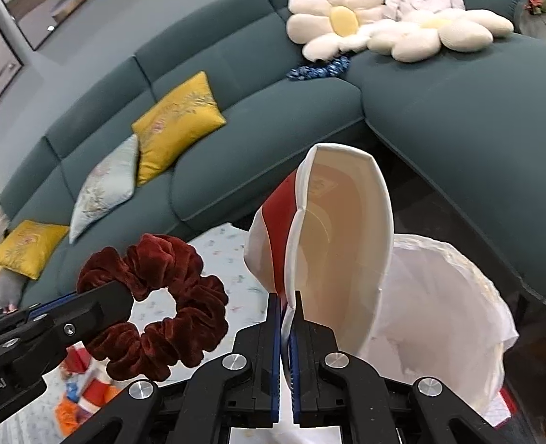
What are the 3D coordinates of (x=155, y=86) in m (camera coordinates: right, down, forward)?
(-0.594, -0.680, 1.309)

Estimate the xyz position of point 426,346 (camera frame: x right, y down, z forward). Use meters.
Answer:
(0.224, 0.182, 0.370)

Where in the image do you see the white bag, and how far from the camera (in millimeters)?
[441,315], 341 millimeters

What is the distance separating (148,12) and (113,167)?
860mm

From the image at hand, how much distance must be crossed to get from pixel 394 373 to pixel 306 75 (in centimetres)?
100.7

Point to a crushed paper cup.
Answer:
[330,233]

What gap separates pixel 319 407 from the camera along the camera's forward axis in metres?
0.066

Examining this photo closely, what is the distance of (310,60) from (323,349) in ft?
4.243

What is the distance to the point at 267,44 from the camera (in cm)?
121.0

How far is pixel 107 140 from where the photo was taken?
134.3 cm

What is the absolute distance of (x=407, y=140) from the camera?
62.9 cm

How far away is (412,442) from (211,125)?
42.76 inches

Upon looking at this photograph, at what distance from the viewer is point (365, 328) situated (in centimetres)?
13.7

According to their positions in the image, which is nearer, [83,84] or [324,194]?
[324,194]

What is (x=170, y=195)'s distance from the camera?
0.986 meters

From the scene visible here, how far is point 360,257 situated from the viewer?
14.7cm

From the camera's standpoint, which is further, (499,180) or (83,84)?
(83,84)

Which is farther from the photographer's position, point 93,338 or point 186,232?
point 186,232

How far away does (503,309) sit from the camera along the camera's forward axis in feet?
0.673
